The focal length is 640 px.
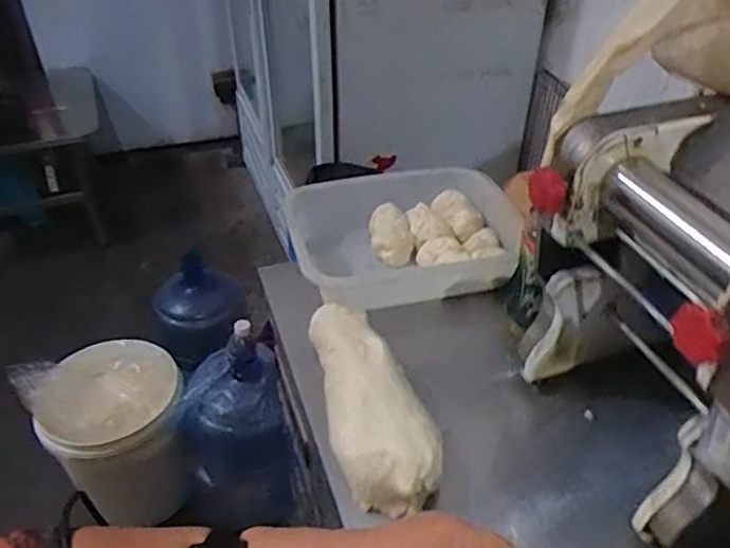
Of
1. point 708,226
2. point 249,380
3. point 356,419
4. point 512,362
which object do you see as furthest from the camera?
point 249,380

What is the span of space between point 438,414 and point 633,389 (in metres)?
0.254

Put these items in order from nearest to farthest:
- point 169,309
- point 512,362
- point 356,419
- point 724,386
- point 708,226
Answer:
point 724,386, point 708,226, point 356,419, point 512,362, point 169,309

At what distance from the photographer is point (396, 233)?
100.7cm

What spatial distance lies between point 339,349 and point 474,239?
12.81 inches

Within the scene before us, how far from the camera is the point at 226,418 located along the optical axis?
51.83 inches

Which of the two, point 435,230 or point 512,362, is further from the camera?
point 435,230

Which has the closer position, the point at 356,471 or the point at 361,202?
the point at 356,471

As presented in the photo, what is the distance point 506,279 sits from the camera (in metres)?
0.965

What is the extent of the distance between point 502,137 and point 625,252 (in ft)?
3.725

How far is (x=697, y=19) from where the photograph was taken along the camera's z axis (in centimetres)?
67.5

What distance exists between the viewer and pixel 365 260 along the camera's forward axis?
41.56 inches

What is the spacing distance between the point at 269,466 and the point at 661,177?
3.169 ft

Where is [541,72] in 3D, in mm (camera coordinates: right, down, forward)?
(455, -520, 1665)

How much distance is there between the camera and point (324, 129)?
1651mm

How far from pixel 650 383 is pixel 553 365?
0.114m

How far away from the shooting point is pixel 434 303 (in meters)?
0.970

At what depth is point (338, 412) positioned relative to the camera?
2.492 ft

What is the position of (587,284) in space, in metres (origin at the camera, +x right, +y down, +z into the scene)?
(0.254, 0.011, 0.734)

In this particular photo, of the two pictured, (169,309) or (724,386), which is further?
(169,309)

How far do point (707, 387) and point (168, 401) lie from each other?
43.06 inches

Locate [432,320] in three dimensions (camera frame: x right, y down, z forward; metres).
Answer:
(0.100, 0.068, 0.956)

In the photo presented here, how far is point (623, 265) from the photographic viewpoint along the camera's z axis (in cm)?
74.1
